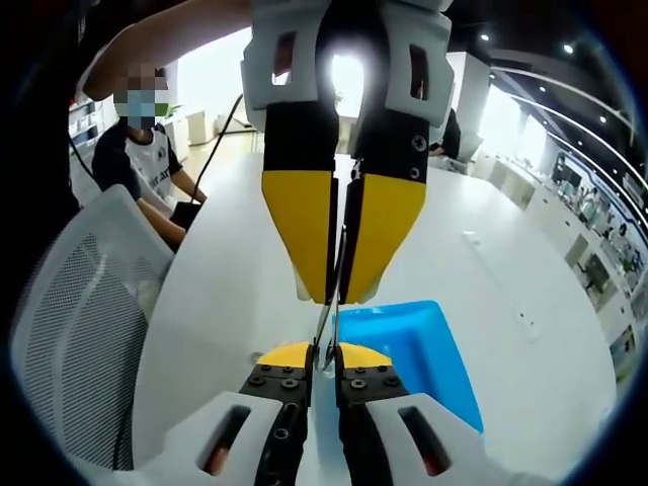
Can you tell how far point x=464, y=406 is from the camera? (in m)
0.130 m
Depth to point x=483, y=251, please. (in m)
0.379 m
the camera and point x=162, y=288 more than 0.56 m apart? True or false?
False
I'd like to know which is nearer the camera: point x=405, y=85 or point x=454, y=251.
Point x=405, y=85
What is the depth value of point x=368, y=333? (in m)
0.223 m
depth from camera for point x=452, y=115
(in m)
1.610 m
